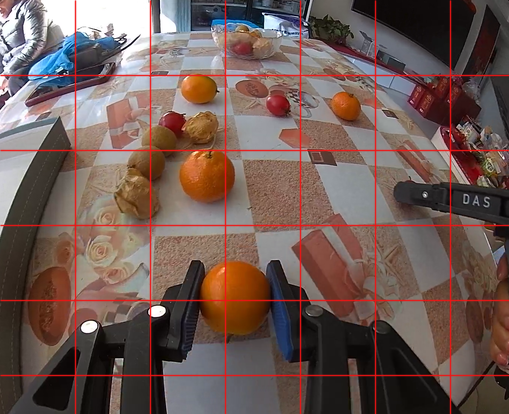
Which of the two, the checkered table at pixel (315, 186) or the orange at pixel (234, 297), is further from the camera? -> checkered table
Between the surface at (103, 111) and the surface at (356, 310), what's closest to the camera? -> surface at (356, 310)
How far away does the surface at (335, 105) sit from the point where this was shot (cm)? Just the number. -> 24.6
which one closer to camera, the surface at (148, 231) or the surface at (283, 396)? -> surface at (283, 396)
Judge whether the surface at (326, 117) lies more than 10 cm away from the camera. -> Yep
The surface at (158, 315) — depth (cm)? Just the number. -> 7.0
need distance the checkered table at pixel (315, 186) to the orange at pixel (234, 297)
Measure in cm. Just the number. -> 11.9
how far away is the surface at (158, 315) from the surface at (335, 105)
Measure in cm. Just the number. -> 27.1
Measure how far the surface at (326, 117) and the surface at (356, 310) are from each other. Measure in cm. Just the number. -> 20.9
